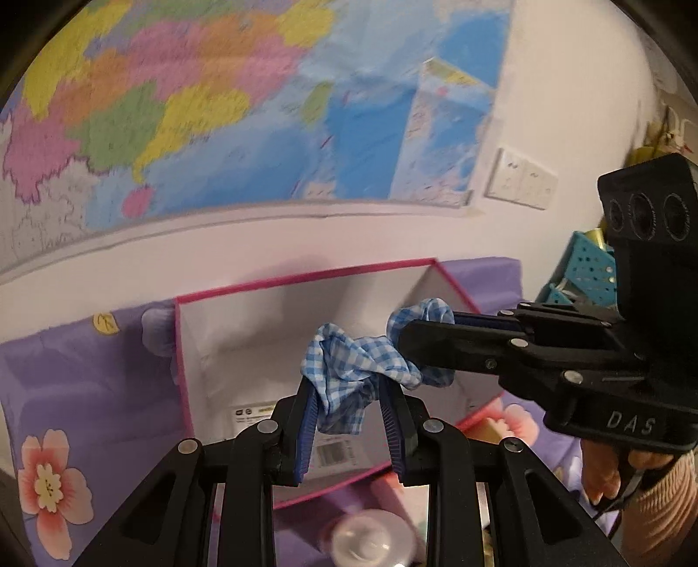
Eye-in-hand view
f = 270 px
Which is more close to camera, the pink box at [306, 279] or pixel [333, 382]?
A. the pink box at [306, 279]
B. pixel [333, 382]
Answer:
B
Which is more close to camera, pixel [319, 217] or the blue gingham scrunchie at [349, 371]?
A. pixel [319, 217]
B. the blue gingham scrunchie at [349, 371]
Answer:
B
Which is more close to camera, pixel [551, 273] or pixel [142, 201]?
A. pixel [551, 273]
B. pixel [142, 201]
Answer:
B
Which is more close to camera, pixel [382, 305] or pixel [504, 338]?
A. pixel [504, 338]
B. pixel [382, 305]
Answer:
A
